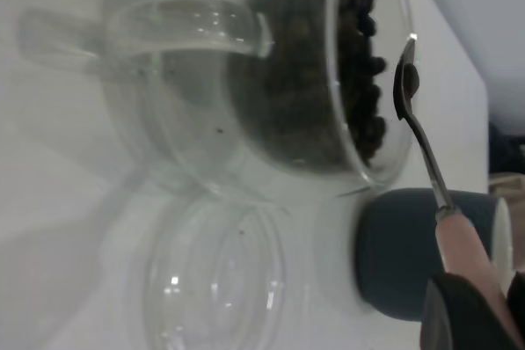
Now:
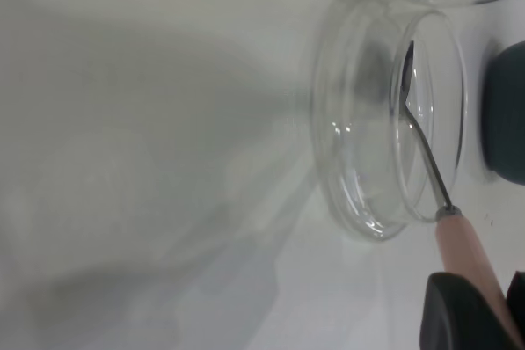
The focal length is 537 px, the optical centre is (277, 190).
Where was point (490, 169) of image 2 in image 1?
[365, 301]
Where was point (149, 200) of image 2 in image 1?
out of view
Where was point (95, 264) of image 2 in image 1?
out of view
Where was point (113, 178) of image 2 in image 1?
out of view
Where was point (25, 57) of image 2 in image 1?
out of view
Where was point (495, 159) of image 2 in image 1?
[368, 295]
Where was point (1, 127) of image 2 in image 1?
out of view
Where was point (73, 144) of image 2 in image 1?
out of view
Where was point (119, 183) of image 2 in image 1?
out of view
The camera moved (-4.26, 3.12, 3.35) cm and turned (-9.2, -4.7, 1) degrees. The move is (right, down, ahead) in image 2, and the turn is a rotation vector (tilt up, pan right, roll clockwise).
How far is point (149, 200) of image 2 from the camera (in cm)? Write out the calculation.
In image 1: out of view, so can't triangulate
Estimated depth ≈ 13.0 cm
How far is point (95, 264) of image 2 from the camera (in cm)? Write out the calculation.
In image 1: out of view, so can't triangulate
Estimated depth ≈ 11.8 cm
